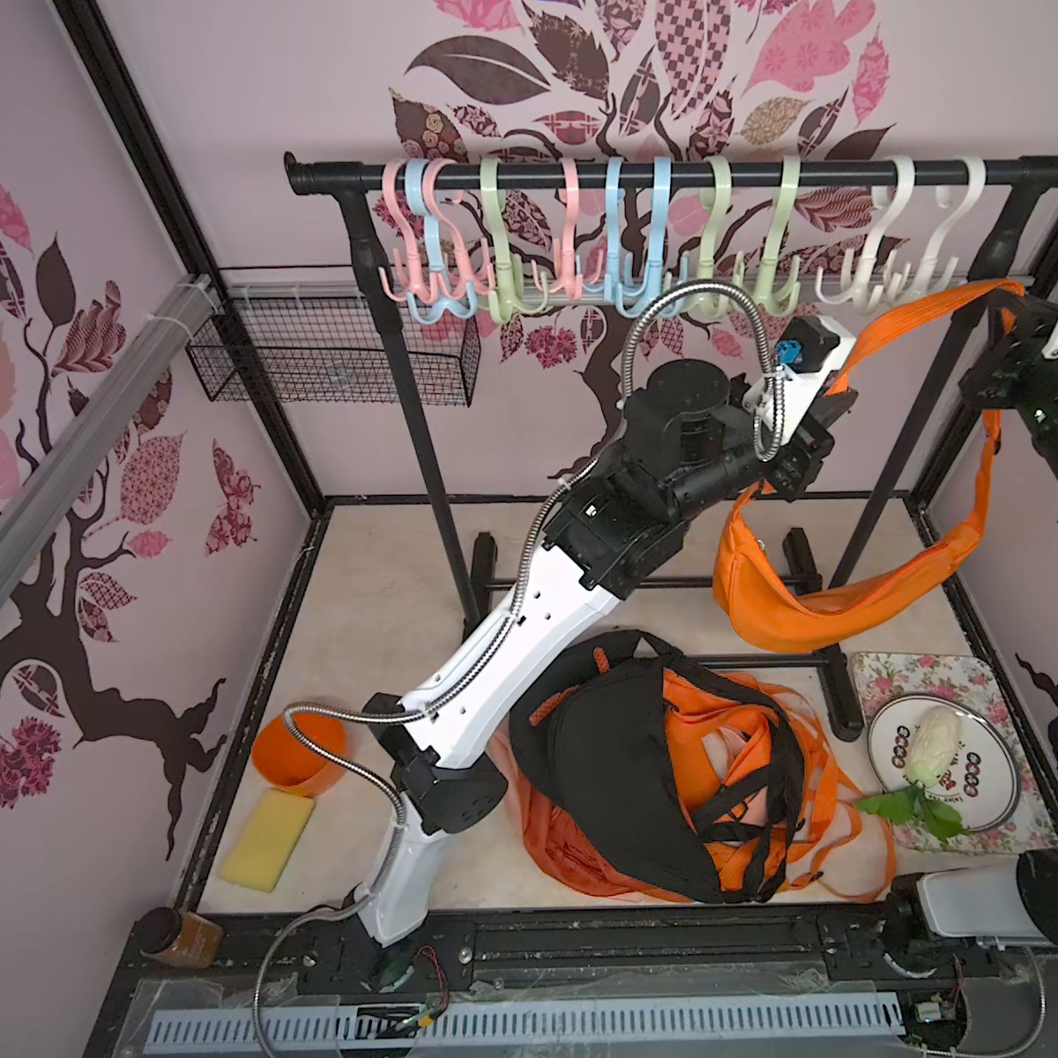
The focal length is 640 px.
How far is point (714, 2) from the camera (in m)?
0.708
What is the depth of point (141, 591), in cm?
79.2
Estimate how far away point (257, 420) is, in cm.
107.5
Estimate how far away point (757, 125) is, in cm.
80.0
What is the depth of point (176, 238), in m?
0.839
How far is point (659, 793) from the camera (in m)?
0.766
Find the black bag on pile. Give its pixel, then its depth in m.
(678, 771), 0.865 m
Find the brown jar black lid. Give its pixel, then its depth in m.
(165, 935), 0.673 m
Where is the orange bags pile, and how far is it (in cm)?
(629, 775), 77.4 cm
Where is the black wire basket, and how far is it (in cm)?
(308, 354), 123.5 cm
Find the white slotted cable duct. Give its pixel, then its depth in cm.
(840, 1017), 71.7 cm
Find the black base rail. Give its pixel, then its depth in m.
(807, 947), 0.759 m
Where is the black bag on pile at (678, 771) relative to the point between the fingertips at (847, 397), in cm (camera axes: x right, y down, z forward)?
-11.1, 43.1, 30.1
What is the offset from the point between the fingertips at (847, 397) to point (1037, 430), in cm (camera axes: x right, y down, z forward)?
9.4, 5.1, -10.7
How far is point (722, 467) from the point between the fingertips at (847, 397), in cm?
16.0
